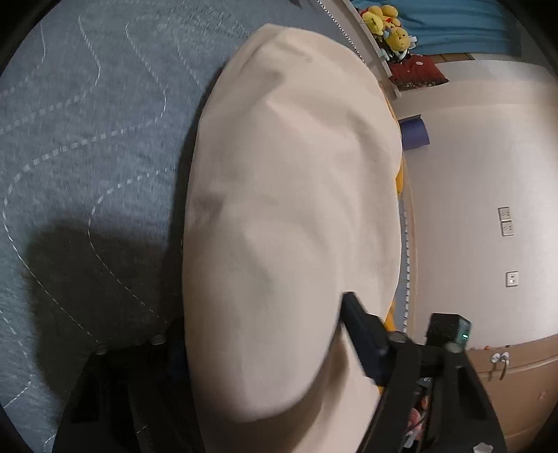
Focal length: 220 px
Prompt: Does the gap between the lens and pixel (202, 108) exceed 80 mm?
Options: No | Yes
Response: Yes

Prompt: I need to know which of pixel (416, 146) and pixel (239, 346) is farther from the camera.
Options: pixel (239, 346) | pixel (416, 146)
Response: pixel (416, 146)

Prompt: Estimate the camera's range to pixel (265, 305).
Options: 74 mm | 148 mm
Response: 74 mm

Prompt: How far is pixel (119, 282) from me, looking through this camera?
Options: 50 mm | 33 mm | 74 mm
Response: 74 mm

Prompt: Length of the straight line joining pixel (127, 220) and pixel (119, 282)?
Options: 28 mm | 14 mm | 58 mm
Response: 28 mm

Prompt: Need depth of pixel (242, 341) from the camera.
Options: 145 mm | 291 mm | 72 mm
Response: 72 mm

